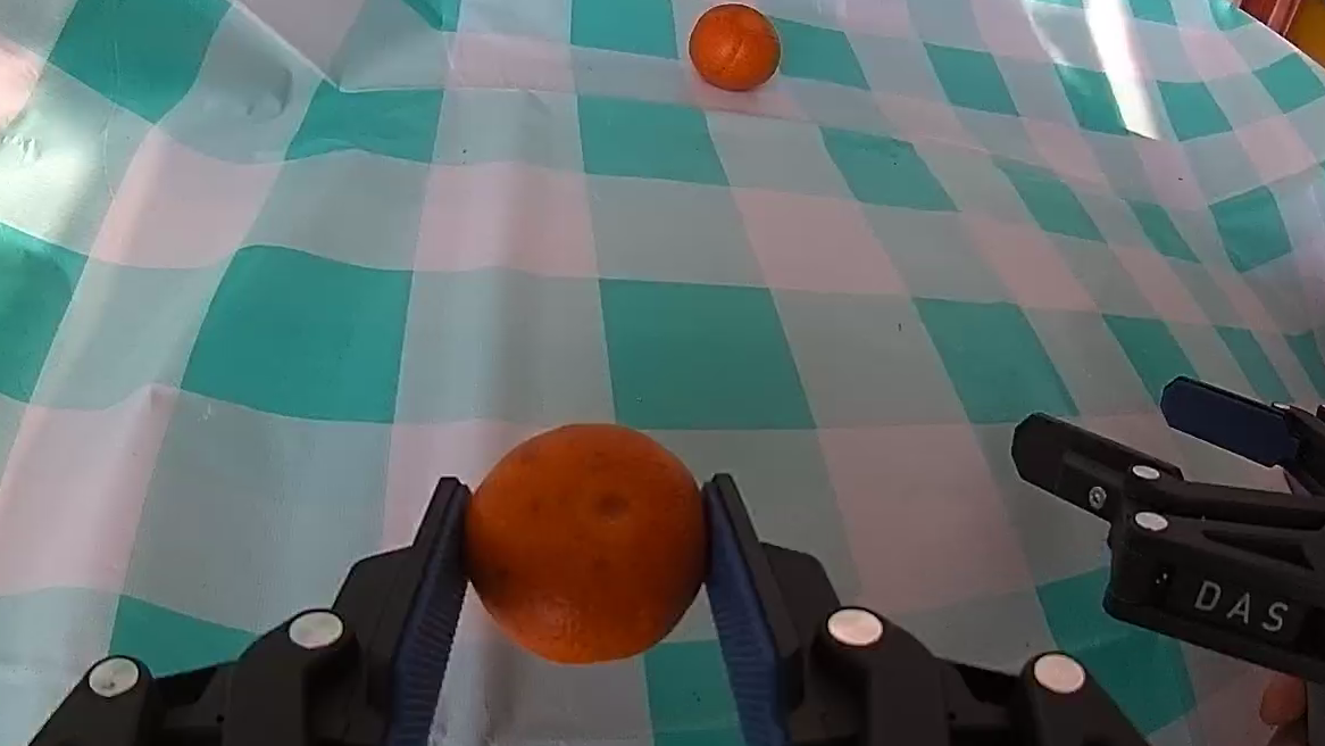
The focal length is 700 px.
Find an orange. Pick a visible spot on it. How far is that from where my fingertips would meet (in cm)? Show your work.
Where the fingertips would meet: pixel (588, 507), depth ≈ 13.1 cm
Orange: pixel (589, 523), depth ≈ 10.1 cm
Ahead = object depth - fingertip depth = 10.1 - 13.1 = -3.0 cm
Right of the fingertips ≈ 0.0 cm
Down from the fingertips ≈ -0.5 cm
Distance = sqrt(ahead^2 + right^2 + down^2) = sqrt((-3.0)^2 + 0.0^2 + (-0.5)^2) = 3.0 cm
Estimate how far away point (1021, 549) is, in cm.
16.3
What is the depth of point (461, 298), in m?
0.198
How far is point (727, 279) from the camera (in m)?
0.223
